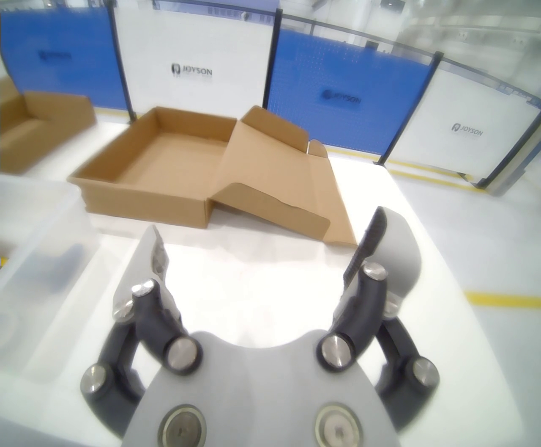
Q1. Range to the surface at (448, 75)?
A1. 1.82 m

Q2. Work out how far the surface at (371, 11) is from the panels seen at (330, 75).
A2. 0.58 m

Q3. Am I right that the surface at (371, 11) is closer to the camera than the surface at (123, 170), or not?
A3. no

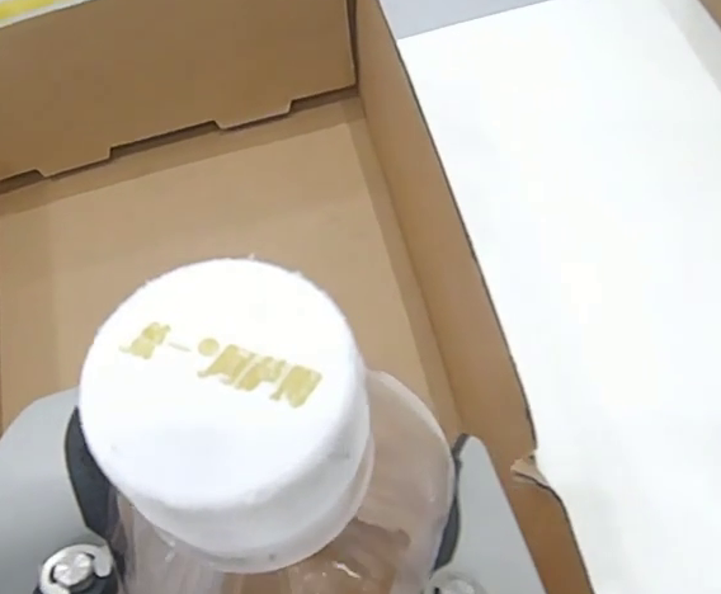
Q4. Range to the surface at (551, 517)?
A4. 0.17 m

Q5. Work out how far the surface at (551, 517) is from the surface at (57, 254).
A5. 0.26 m

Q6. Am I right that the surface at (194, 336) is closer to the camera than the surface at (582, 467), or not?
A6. yes

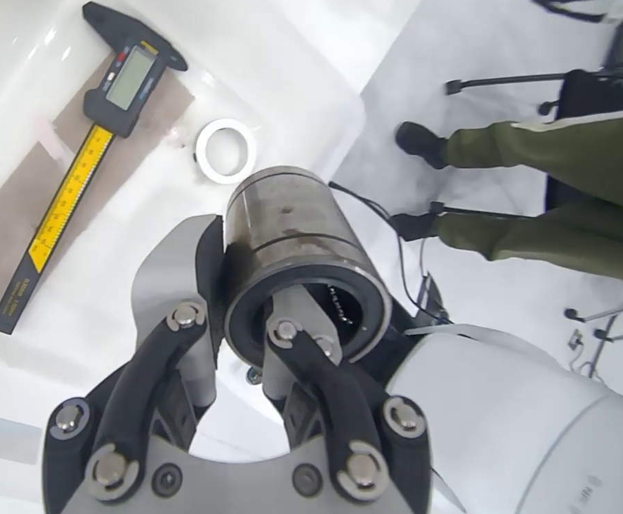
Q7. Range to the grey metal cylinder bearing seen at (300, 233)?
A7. 0.11 m

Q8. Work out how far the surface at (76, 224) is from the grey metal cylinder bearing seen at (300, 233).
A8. 0.19 m

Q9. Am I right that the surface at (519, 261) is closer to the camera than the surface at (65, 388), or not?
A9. no

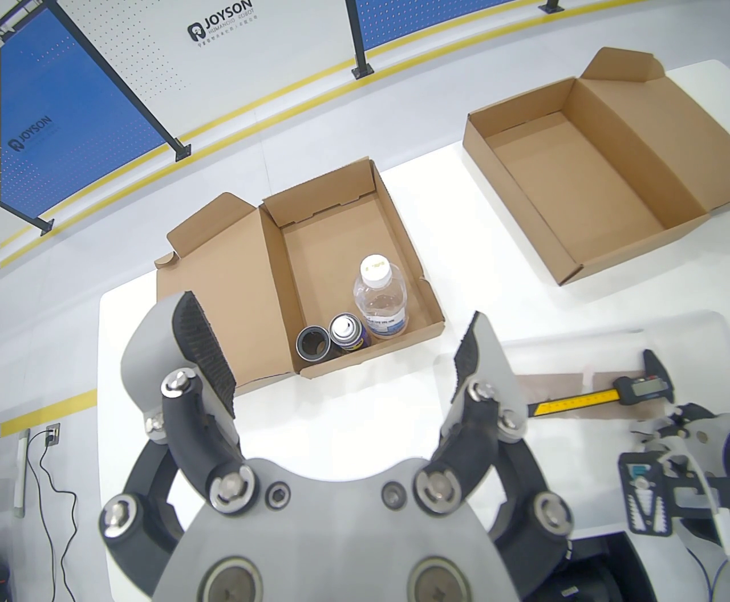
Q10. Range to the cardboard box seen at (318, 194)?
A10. 0.50 m

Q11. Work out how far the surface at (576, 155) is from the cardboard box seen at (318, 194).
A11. 0.47 m

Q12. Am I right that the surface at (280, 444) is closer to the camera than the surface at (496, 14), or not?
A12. yes

